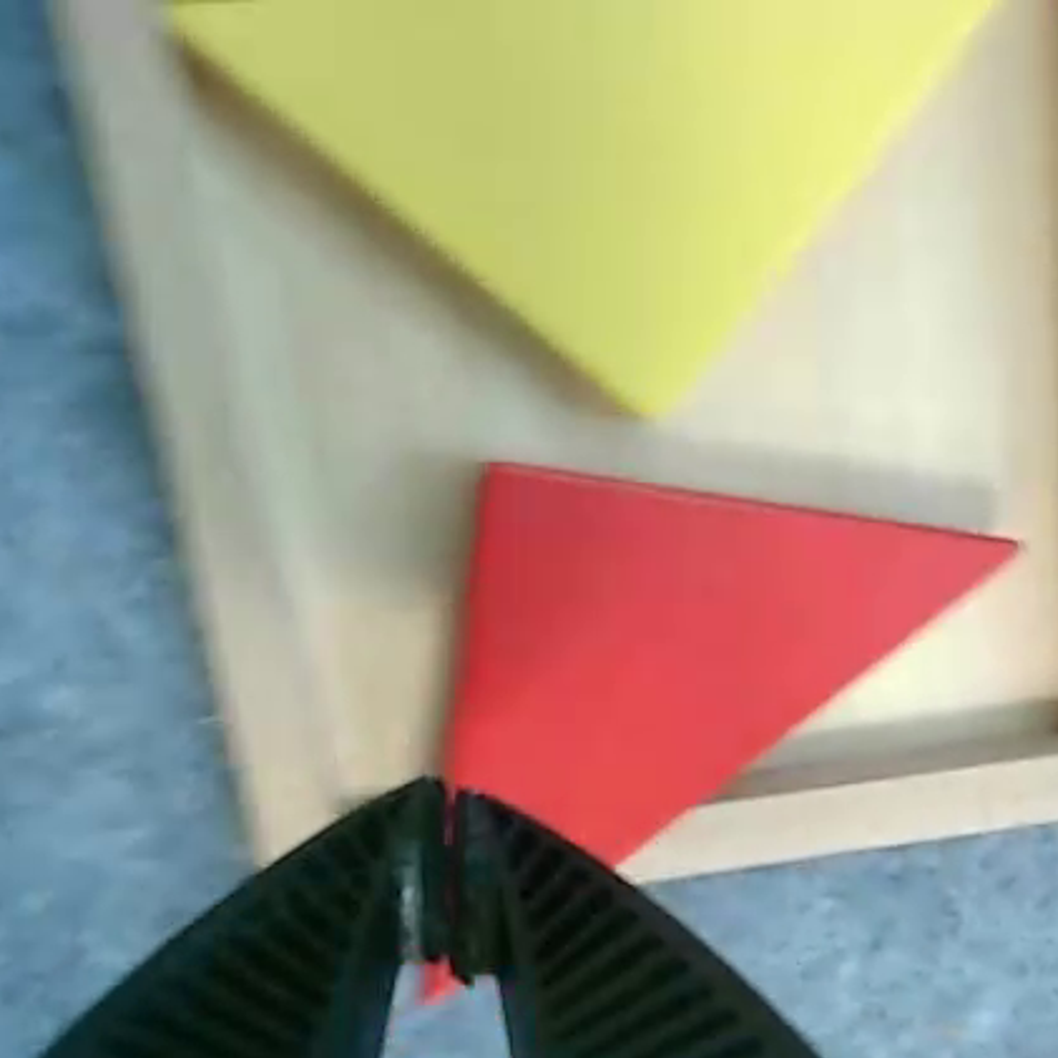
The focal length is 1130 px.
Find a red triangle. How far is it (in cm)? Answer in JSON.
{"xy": [672, 632], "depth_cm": 14.4}
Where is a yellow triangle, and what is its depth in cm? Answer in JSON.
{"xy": [621, 152], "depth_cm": 12.7}
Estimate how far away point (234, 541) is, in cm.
14.0
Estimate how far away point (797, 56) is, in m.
0.126
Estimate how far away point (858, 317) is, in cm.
14.2
